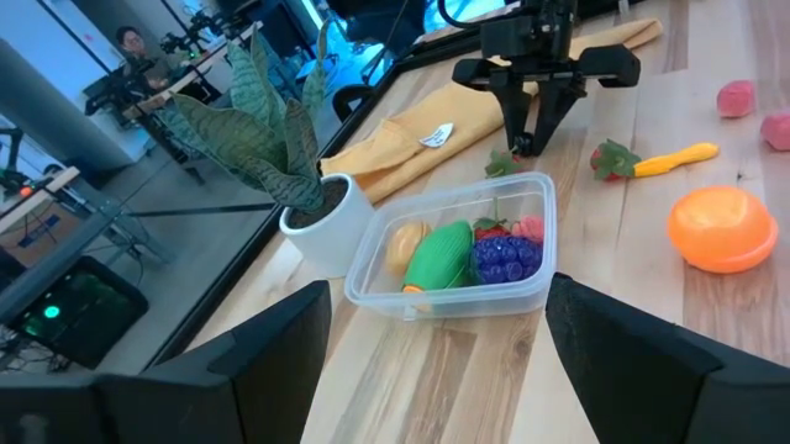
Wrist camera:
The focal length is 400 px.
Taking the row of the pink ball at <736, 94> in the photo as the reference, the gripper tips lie below it.
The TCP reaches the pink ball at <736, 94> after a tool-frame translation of 273 mm to the right, 47 mm up and 256 mm forward.
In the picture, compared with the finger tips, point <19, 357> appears lower.
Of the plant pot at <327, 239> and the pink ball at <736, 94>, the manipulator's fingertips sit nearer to the plant pot.
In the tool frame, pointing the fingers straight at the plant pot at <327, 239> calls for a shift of 84 mm to the left and 97 mm down.
